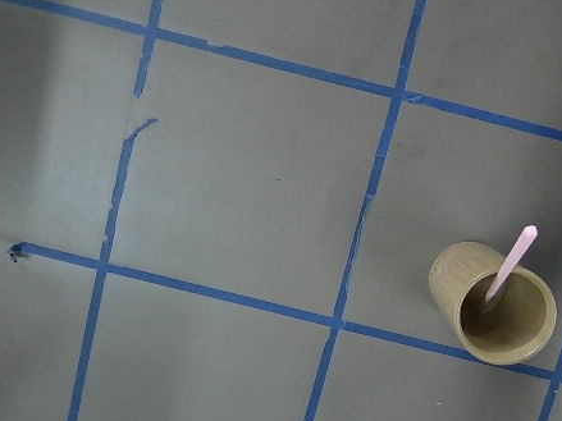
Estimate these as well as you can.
What distance is the surface at (147, 220) from the camera at? Tell me briefly.
=> Around 0.607 m.
Assess if the surface at (45, 289) is at a larger distance from the camera than the surface at (460, 301). Write 1 for yes and 0 for no.
=> 1
What distance separates the surface at (291, 239) from the camera? Tell me briefly.
=> The camera is 0.597 m from the surface at (291, 239).
Depth to the surface at (63, 229), please. Tell me briefly.
=> About 0.616 m.
If you stretched a string from the surface at (147, 220) straight to the surface at (460, 301), how long would it be? Tell me briefly.
=> The distance is about 0.317 m.
What's the range from the camera to the surface at (188, 379)? Tell me briefly.
=> That's 0.623 m.
In three-dimensional space, how far apart are the surface at (63, 229) and the surface at (188, 379)? Tell me briefly.
=> Just about 0.198 m.
Give me the range from the camera to the surface at (31, 55). Tell me briefly.
=> That's 0.599 m.
